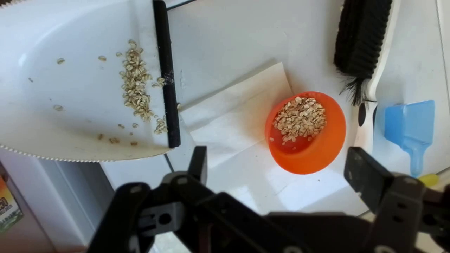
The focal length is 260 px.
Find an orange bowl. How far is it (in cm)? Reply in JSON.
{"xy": [304, 166], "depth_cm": 40.5}
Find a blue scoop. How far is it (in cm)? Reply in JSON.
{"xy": [415, 121], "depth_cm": 41.4}
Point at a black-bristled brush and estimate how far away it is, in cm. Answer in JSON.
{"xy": [360, 39], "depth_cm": 37.1}
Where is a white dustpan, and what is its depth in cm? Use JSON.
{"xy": [80, 87], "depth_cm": 33.5}
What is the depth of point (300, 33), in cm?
39.0
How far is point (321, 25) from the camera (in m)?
0.395
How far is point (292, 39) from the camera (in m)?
0.389
